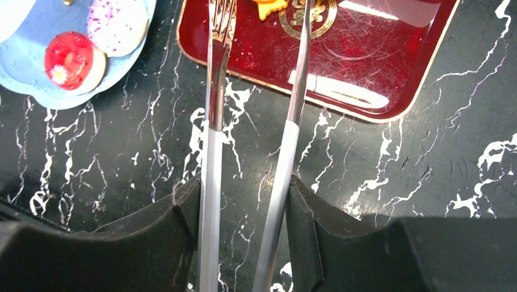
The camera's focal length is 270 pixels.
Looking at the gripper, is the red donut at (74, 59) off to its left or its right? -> left
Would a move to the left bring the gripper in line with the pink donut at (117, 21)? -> yep
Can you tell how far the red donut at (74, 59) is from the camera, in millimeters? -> ~277 mm
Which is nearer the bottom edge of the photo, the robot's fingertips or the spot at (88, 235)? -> the spot at (88, 235)
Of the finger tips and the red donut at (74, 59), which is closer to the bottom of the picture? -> the finger tips
